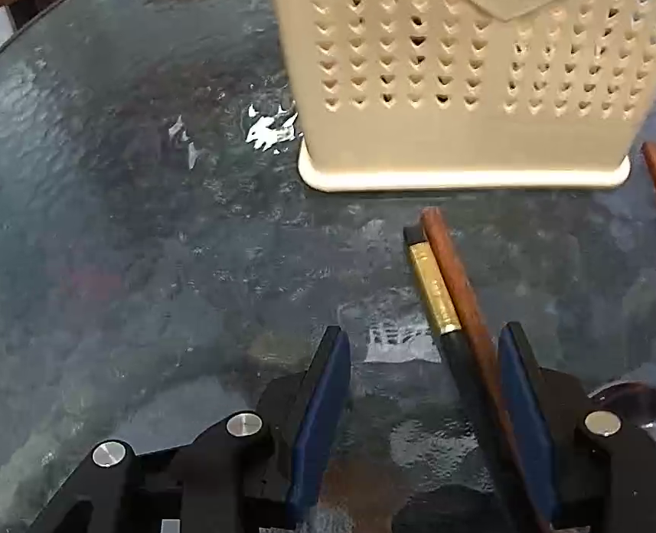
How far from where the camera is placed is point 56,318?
162mm

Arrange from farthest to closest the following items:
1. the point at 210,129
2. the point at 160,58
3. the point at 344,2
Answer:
the point at 160,58, the point at 210,129, the point at 344,2

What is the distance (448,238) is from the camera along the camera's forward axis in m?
0.155

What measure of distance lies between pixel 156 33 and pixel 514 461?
1.041 ft

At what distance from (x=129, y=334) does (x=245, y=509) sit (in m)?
0.104

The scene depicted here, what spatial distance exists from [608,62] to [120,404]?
0.191 meters

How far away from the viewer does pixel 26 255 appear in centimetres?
18.1

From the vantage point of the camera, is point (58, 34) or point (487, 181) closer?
point (487, 181)

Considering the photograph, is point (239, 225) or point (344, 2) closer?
point (344, 2)

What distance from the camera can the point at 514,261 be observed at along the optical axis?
0.152 m

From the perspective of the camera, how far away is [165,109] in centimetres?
22.4

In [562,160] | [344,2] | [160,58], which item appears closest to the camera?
[344,2]

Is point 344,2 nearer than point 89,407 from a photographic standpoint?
Yes

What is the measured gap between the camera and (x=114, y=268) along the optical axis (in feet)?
0.562

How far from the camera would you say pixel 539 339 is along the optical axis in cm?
13.5

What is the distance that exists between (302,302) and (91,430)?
8.6cm

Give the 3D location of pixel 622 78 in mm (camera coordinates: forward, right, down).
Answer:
(121, 93, -60)

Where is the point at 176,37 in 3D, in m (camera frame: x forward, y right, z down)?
(0.272, -0.106, -0.144)

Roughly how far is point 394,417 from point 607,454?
0.238ft

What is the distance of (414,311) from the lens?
14.7cm

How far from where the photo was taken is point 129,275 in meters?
0.169

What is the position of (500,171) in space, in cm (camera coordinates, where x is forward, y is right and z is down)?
(16.4, 6.4, -3.5)

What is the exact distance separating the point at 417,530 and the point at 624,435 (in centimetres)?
6.7
